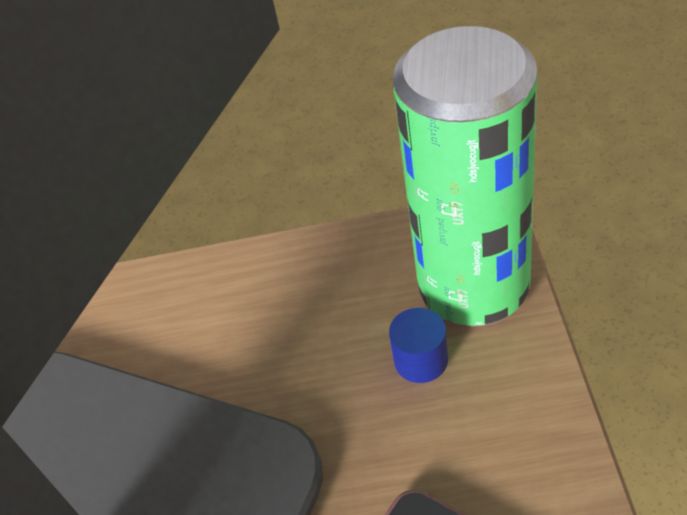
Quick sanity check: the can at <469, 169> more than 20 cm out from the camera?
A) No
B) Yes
B) Yes
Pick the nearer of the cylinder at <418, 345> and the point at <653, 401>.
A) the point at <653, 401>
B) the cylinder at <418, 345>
B) the cylinder at <418, 345>
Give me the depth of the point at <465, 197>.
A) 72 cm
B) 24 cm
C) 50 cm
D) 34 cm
D) 34 cm
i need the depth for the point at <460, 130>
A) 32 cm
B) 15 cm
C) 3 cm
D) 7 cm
A) 32 cm
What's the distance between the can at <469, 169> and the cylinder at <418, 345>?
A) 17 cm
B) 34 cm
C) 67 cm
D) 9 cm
D) 9 cm
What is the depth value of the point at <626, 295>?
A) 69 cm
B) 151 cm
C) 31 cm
B) 151 cm
